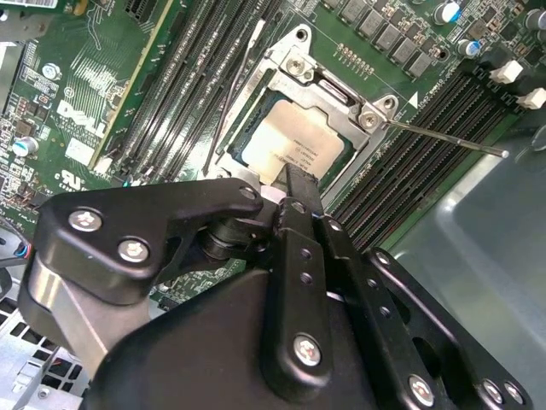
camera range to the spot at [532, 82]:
15.6 centimeters
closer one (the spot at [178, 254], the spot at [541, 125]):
The spot at [178, 254]
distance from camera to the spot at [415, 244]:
20.2 centimeters
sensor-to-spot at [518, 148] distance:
17.7 centimeters
